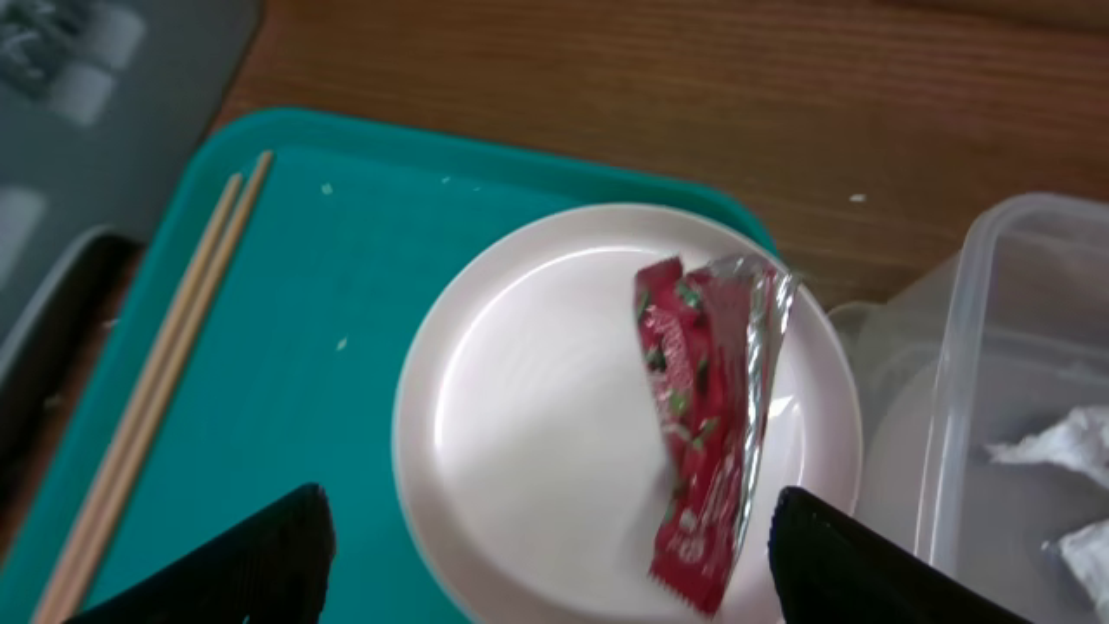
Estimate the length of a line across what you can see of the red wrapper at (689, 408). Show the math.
True size ≈ 13.1 cm
Endpoints: (656, 577), (719, 261)
Size in the image = √((719 − 656)² + (577 − 261)²) = 322 px
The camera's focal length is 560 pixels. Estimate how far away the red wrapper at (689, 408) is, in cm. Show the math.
Depth = focal length × true size ÷ size in the image = 560 × 13.1 ÷ 322 = 22.8 cm
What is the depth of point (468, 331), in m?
0.255
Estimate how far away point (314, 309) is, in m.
0.281
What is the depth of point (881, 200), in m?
0.275
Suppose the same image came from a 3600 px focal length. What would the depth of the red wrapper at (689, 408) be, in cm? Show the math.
Depth = focal length × true size ÷ size in the image = 3600 × 13.1 ÷ 322 = 146.5 cm
